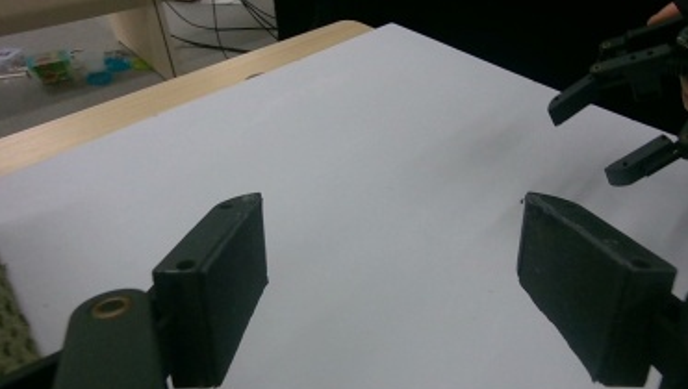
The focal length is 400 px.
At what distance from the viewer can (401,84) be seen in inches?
19.91

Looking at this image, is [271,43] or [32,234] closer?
[32,234]

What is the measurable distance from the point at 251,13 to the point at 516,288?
2.19m

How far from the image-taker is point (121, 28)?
1835mm

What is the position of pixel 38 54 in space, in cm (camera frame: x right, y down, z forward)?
(-123.4, -56.6, 166.5)

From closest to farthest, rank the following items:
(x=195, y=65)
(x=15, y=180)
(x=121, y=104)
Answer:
(x=15, y=180)
(x=121, y=104)
(x=195, y=65)

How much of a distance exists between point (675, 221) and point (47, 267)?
1.718 feet

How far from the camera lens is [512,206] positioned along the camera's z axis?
0.36 m

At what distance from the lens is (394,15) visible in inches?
49.94

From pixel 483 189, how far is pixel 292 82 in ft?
0.87

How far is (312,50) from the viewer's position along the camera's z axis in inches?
23.71

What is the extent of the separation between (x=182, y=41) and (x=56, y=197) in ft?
5.99

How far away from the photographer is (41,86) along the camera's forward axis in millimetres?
1653

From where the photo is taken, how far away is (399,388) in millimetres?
246

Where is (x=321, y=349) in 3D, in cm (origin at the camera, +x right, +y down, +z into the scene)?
(-1.4, 10.0, 26.2)

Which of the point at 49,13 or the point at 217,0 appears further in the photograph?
the point at 217,0

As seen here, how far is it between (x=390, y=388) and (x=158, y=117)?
13.96 inches

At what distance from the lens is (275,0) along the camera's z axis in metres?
1.46

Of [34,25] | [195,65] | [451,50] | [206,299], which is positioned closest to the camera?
[206,299]

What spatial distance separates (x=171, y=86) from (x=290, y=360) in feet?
1.31

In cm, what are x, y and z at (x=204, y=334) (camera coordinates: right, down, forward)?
(-2.4, 2.4, 7.1)

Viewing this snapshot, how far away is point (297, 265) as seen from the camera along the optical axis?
0.31 meters

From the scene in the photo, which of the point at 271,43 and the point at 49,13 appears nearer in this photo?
the point at 49,13
